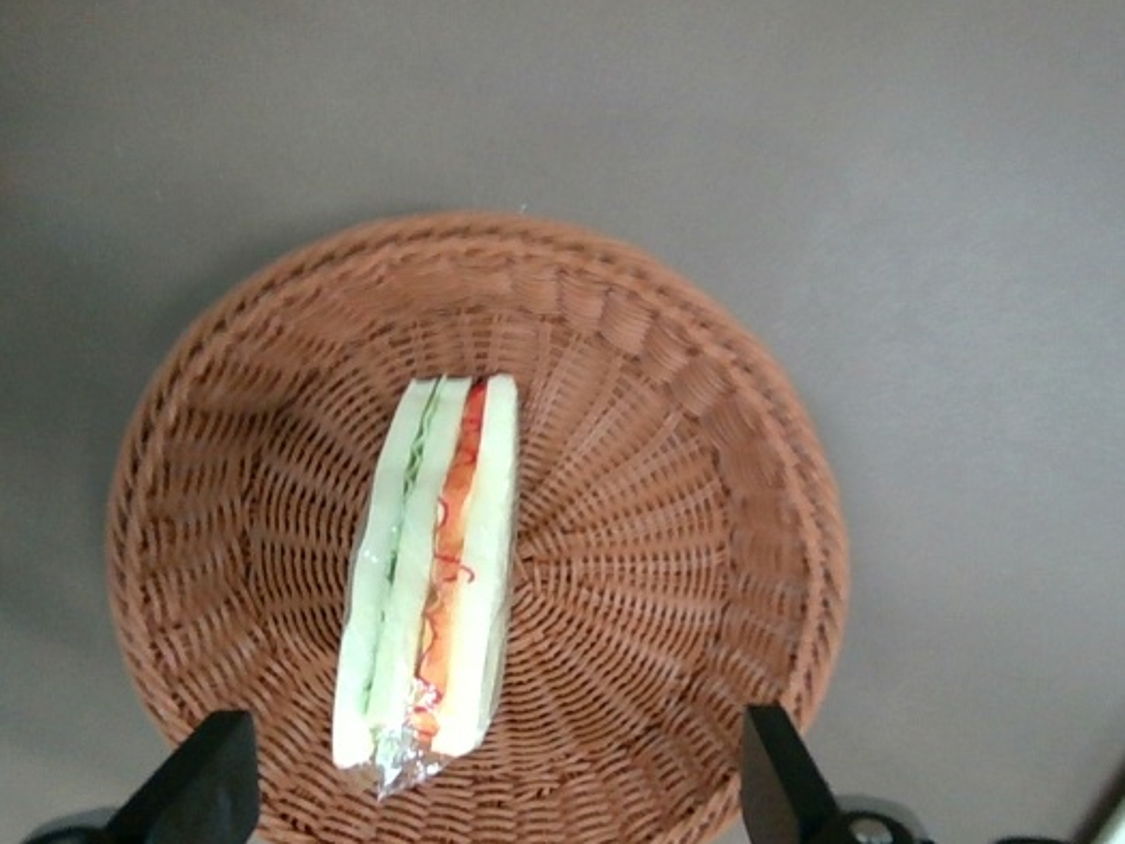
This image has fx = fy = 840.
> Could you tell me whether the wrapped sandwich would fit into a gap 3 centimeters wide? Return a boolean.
false
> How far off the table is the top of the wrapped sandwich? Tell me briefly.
It reaches 11.7 centimeters.
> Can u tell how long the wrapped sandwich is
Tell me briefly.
Approximately 15.3 centimeters.
